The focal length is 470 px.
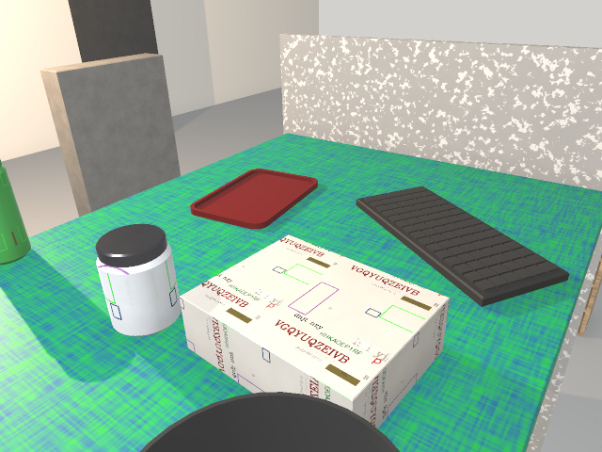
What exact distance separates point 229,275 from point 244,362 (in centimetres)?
9.9

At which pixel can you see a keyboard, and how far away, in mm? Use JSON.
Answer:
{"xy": [461, 246], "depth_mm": 624}

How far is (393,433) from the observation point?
390 millimetres

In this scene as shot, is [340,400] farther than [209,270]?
No

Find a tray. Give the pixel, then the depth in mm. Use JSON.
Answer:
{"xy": [254, 198], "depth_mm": 815}

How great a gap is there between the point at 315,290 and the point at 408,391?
124 millimetres

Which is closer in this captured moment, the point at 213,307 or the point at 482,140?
the point at 213,307

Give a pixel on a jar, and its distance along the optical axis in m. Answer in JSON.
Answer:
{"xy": [138, 279], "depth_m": 0.468}

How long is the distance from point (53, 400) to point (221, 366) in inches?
6.01

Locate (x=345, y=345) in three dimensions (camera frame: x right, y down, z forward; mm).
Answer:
(37, 98, 389)

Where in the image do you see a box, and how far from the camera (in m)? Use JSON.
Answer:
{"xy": [317, 327], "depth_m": 0.410}

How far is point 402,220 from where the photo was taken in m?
0.694

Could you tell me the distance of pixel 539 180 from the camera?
2.828 ft

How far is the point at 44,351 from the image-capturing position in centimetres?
48.8

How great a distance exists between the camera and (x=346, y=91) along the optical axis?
102.9 cm

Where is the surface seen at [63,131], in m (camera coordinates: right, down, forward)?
(-1.018, -0.405, 2.029)

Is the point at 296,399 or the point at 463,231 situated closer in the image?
the point at 296,399

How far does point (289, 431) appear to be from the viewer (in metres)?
0.319

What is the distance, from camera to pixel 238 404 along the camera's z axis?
306 mm

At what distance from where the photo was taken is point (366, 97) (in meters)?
1.007

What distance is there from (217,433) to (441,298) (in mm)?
238
